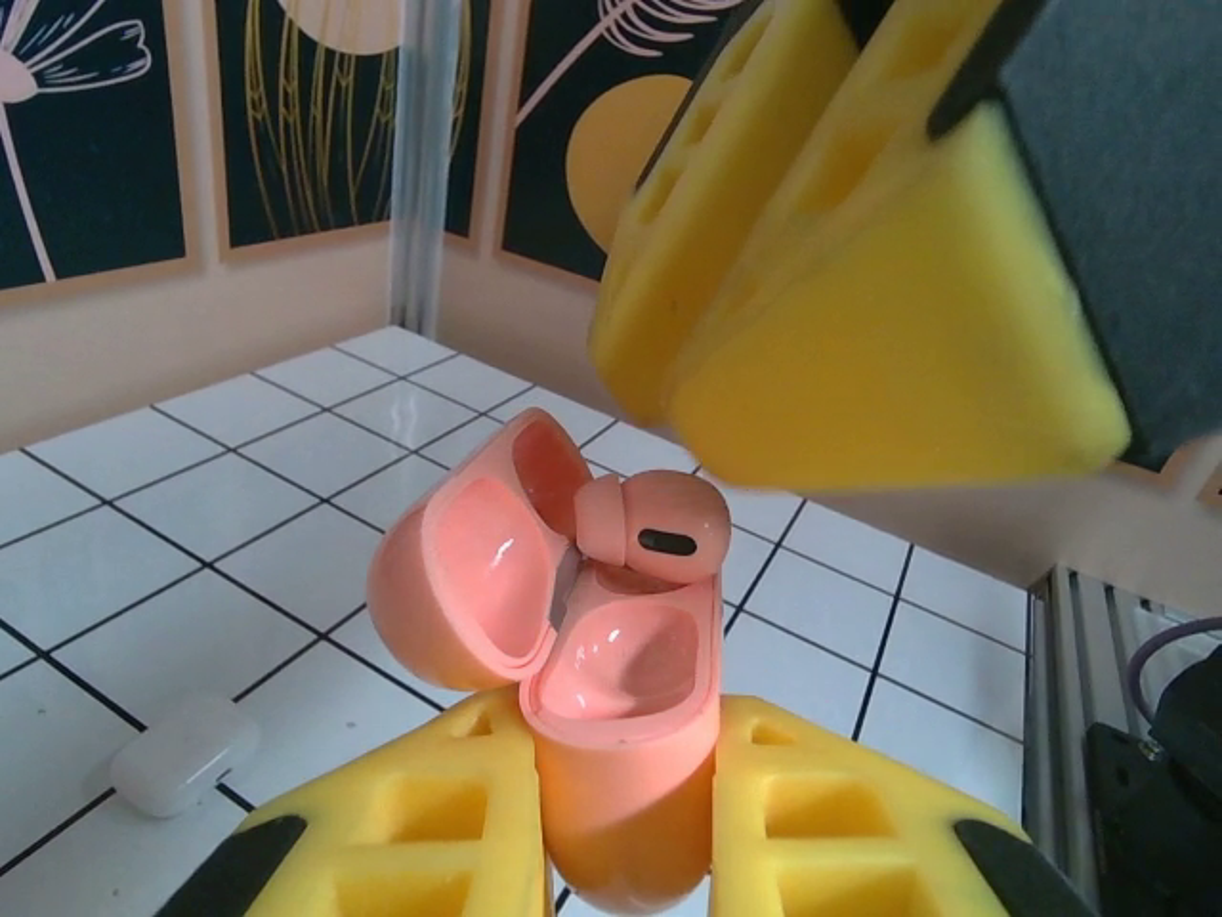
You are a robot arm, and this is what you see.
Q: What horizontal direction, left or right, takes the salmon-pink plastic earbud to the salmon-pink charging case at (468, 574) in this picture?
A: left
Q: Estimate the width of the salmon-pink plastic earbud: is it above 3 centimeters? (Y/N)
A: N
